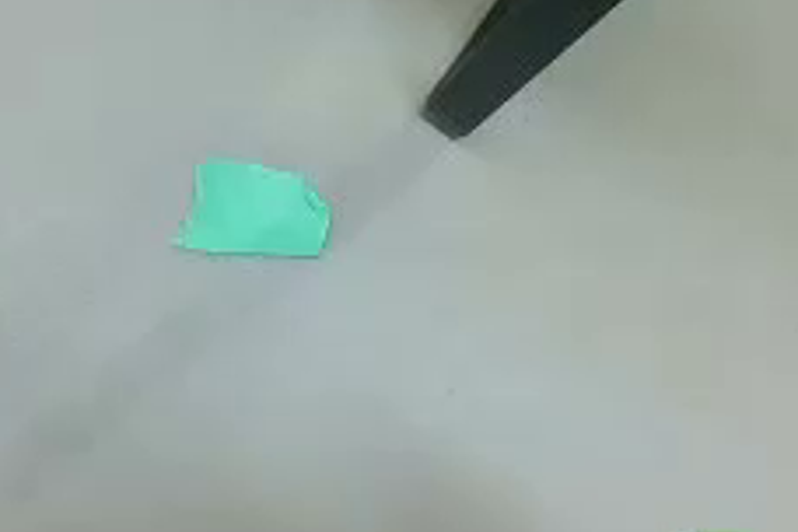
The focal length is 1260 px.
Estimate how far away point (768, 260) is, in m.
0.27
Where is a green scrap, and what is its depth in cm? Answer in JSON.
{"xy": [253, 211], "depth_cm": 26.0}
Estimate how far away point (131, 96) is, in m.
0.26
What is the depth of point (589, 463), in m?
0.26
